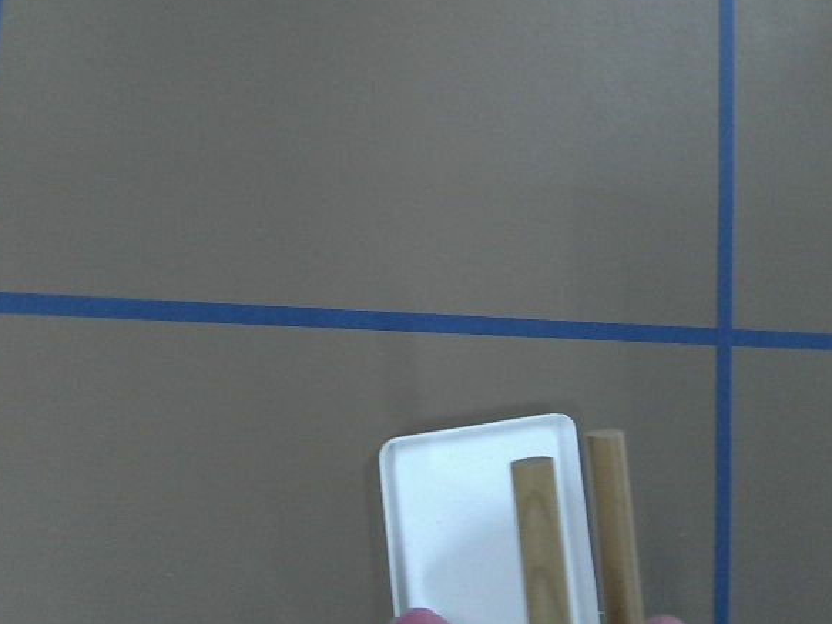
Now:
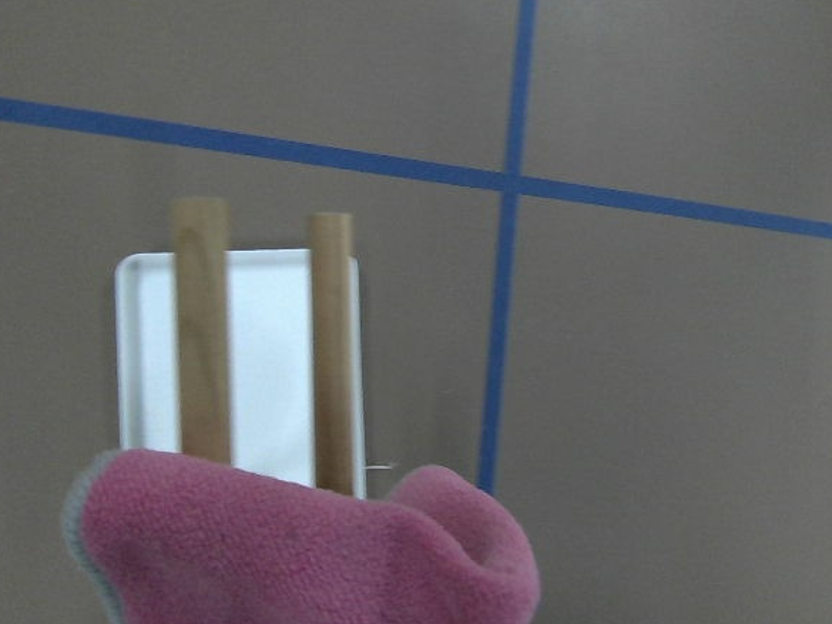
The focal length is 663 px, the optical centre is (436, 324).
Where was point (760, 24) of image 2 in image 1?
out of view
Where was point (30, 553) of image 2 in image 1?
out of view
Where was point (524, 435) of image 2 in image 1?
[754, 572]
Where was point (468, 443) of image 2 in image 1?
[704, 583]
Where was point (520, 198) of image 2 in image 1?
[735, 350]
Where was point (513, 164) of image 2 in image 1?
[725, 319]
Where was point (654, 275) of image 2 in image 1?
out of view
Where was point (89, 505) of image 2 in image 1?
out of view
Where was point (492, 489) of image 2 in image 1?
[728, 622]
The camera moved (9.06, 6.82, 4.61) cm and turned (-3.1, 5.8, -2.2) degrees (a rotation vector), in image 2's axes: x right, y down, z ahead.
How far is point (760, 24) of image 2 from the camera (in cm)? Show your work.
Same point in image 1: out of view, so can't triangulate
Depth: about 40.8 cm
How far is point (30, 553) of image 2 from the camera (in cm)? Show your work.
Same point in image 1: out of view, so can't triangulate
Depth: about 28.6 cm
